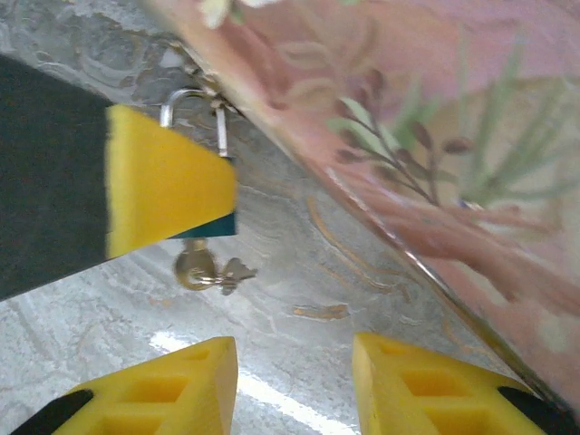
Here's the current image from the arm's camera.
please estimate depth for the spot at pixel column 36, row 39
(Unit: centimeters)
21.5
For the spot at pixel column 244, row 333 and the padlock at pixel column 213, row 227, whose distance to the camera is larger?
spot at pixel column 244, row 333
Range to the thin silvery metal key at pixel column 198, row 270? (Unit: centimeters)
10.3
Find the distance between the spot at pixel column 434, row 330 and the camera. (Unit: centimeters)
13.8
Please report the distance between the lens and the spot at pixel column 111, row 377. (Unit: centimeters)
7.0
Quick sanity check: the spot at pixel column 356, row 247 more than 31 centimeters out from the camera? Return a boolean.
false
